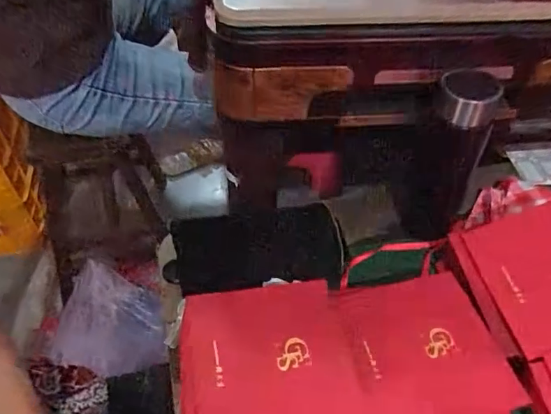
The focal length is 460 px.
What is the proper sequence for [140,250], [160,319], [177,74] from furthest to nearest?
[140,250] → [160,319] → [177,74]

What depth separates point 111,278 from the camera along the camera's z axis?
2.842ft

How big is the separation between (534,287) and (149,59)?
0.64 meters

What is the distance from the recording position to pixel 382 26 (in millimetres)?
443

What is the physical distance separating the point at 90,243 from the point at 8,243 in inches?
9.30

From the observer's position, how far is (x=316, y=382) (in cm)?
42.3

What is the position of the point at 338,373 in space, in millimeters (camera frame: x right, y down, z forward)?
(57, 151, 422)

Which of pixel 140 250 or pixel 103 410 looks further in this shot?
pixel 140 250

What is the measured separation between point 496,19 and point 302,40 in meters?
0.19

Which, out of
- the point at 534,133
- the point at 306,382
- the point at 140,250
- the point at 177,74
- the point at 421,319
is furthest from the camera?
the point at 140,250

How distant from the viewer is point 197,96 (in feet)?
2.46

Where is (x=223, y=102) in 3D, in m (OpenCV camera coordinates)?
(-0.062, -0.125, 0.552)

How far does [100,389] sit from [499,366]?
426mm

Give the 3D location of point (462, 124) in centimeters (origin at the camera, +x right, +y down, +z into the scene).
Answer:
(18.2, -8.1, 45.4)

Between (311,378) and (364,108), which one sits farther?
(364,108)

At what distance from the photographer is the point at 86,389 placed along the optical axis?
52.0 cm

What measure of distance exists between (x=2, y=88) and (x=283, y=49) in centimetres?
56.1

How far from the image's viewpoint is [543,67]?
1.593 ft

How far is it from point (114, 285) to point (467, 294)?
633 mm

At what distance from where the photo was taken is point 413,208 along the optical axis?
673mm

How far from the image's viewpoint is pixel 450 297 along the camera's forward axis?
18.65 inches

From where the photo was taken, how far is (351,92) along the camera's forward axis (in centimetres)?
48.2

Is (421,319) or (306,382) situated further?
(421,319)
